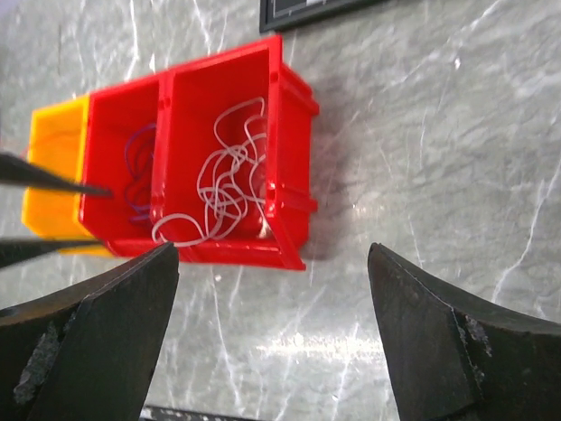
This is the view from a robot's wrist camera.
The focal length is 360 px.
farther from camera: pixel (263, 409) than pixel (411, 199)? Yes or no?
Yes
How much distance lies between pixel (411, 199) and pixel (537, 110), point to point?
104 mm
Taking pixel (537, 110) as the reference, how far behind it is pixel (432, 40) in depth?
41 mm
